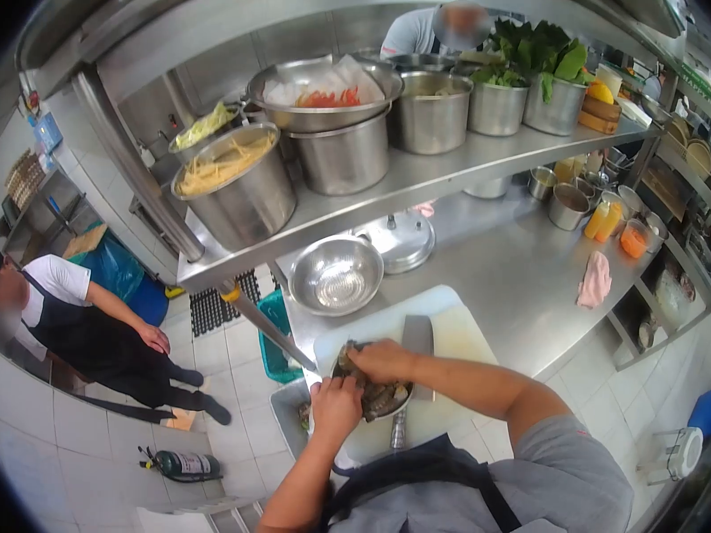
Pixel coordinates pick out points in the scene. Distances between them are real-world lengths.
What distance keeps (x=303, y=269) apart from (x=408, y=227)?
34.0cm

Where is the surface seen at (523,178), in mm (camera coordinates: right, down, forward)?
(690, -364, 933)

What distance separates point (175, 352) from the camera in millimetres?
1693

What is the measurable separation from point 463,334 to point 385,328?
19.1 centimetres

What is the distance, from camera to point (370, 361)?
49.1 centimetres

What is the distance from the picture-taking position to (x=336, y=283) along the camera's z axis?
771 mm

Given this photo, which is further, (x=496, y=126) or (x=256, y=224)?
(x=496, y=126)

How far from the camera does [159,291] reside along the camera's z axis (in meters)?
1.789

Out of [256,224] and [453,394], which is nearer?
[256,224]

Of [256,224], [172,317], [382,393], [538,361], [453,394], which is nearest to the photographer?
[256,224]

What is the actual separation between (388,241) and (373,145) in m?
0.556

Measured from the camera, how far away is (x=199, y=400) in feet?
4.912

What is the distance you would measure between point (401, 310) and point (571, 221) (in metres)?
0.693

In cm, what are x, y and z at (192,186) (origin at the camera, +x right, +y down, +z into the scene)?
(-16.0, -7.7, 22.4)

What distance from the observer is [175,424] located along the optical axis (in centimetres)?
140.5

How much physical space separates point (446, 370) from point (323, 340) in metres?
0.339

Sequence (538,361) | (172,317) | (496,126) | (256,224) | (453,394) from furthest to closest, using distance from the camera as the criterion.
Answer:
1. (172,317)
2. (538,361)
3. (453,394)
4. (496,126)
5. (256,224)

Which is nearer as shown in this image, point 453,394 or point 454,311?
point 453,394

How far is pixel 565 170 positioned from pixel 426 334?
88.3 cm

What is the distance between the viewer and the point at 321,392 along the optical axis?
464 mm

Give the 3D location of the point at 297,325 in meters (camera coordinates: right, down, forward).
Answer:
(-0.162, 0.164, 0.733)

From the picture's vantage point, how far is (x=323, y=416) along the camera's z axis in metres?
0.416

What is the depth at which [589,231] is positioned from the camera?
28.21 inches
